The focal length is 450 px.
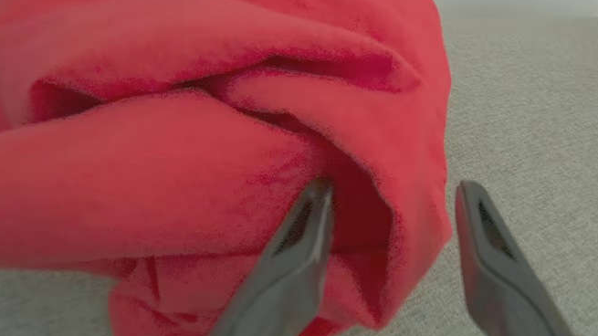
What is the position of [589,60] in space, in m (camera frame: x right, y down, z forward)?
(0.199, -0.075, 0.277)

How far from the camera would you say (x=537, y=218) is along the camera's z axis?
17.5 cm

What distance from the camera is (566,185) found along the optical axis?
19.0cm

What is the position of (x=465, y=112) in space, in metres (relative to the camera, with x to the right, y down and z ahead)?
(0.084, -0.028, 0.218)

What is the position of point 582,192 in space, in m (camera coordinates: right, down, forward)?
(0.132, 0.012, 0.189)

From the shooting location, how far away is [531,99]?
0.235 meters

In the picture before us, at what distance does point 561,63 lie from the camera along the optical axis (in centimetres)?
26.7

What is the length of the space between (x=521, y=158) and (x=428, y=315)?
9.9 cm

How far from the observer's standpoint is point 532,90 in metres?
0.241

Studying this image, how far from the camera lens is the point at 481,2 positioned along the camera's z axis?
24.23 inches

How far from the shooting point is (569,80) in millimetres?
254

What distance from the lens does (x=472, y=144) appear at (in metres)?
0.202

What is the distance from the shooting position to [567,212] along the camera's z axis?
17.9 centimetres
